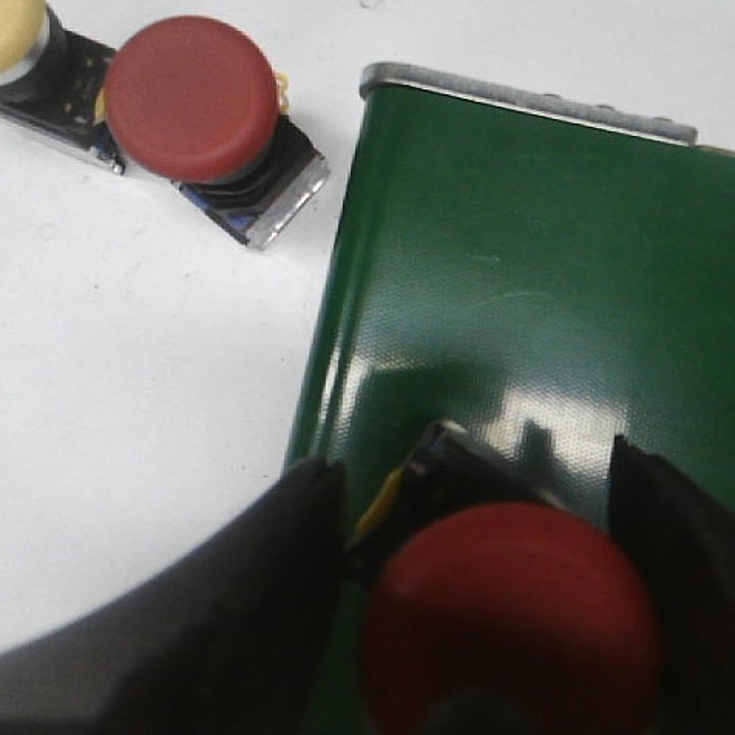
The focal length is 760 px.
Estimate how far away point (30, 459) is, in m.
0.234
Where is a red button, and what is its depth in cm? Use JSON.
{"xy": [190, 87], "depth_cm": 17.3}
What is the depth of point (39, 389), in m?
0.236
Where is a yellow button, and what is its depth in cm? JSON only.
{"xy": [11, 47], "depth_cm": 17.5}
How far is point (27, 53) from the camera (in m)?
0.180
